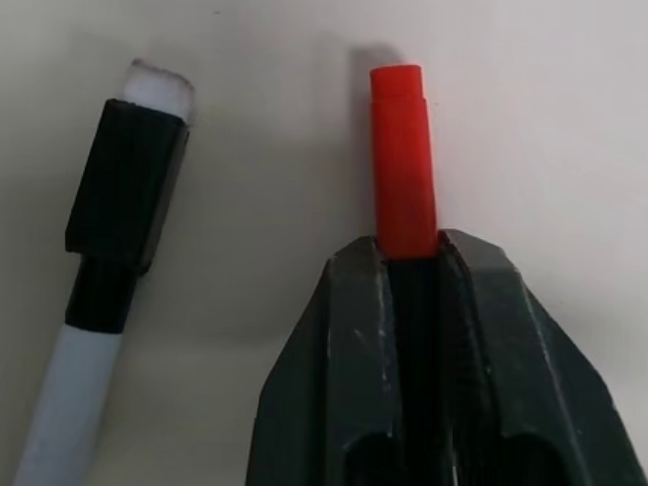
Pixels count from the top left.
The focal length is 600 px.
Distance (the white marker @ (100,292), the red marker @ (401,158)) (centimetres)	5
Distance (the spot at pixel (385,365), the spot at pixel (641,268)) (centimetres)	7
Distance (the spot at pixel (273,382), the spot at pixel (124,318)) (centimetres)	4
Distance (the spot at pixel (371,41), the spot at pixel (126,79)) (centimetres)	4
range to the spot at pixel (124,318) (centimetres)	10
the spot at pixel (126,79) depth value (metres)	0.10
